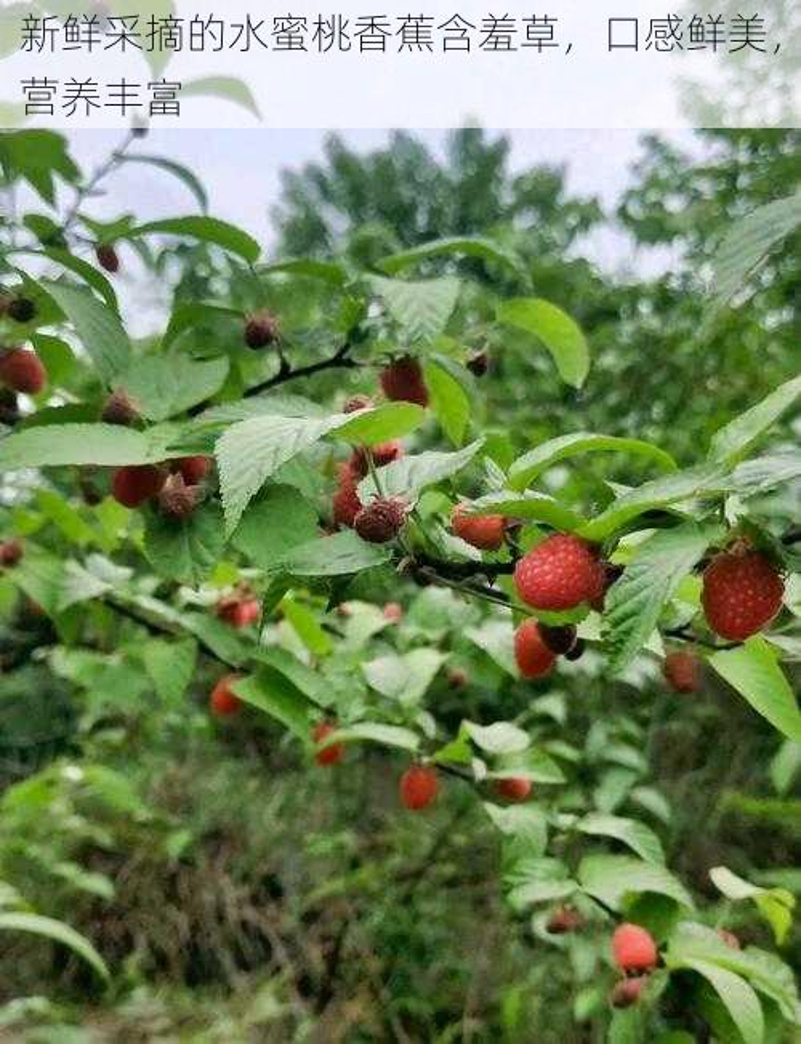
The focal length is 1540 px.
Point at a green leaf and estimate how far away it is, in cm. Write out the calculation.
Position in the image: (575, 449)
Opposite edges: (510, 468), (668, 453)
Size in the image = √((668 - 510)² + (468 - 453)²) = 159 px
Actual size ≈ 3.0 cm
Distance from the camera = focal length · actual size / size in the image = 1540 · 3.0 / 159 = 29.1 cm
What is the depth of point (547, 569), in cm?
29.1
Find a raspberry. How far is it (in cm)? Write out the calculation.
Position in the image: (740, 594)
Opposite edges: (728, 638), (753, 551)
Size in the image = √((753 - 728)² + (638 - 551)²) = 91 px
Actual size ≈ 1.7 cm
Distance from the camera = focal length · actual size / size in the image = 1540 · 1.7 / 91 = 28.8 cm
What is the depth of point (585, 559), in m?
0.291
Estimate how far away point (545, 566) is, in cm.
29.1
